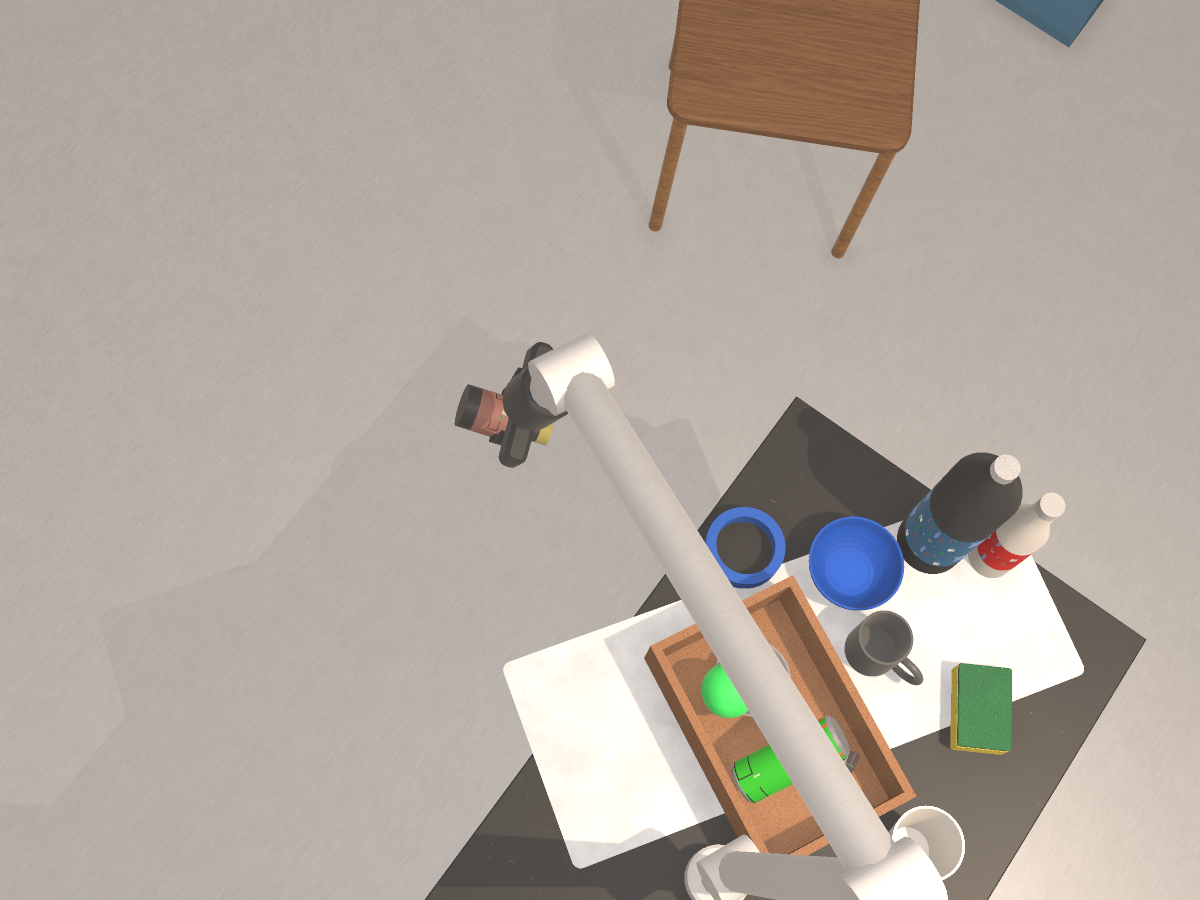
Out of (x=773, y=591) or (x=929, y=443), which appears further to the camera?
(x=929, y=443)

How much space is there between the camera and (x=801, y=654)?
1.97m

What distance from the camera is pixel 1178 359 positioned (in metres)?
3.20

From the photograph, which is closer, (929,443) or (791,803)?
(791,803)

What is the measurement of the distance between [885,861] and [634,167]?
2253 millimetres

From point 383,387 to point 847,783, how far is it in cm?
196.2

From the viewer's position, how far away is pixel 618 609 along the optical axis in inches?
115.69

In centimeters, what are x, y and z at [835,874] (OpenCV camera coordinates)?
(19.2, 34.5, 127.3)

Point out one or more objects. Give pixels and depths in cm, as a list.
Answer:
- bottle (1017,537): 188.4 cm
- mug (882,647): 198.0 cm

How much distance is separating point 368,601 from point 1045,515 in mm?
1460

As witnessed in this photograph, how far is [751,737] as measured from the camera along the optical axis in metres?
1.93

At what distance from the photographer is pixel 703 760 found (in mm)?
1885

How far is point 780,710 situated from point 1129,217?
236.4 cm

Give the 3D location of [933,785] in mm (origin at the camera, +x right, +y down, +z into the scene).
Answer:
(412, 415, 1933)

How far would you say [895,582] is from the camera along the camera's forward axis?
6.487ft

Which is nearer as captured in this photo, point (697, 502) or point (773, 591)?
point (773, 591)

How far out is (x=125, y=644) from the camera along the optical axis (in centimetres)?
284.7

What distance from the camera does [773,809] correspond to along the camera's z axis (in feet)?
6.25
